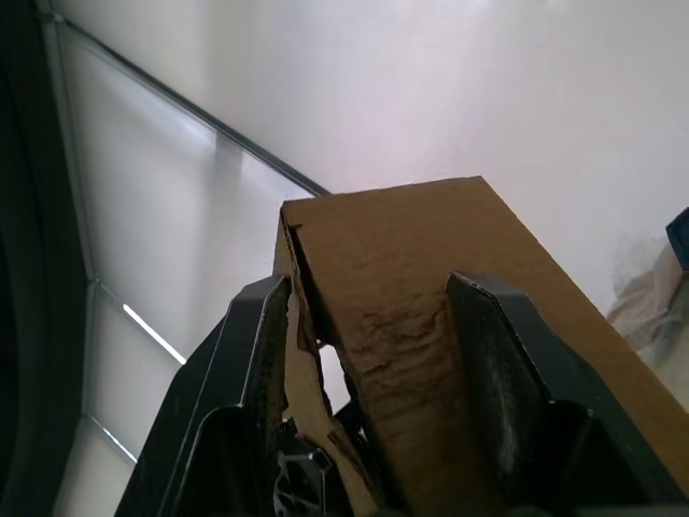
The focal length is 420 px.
Of the two, point [566, 393] and point [397, 241], the farther is point [397, 241].
The estimated depth of point [496, 463] from the camera is 75 mm.
Point [387, 444] has a depth from the camera of 88 mm.
From where the picture was taken, point [457, 479] is about 79 mm away.
Relative to the camera, point [183, 114] sits at a depth of 974 mm.
The depth of point [354, 232] is 120 mm.
The estimated distance from point [496, 463] to point [397, 241] is 62 mm.
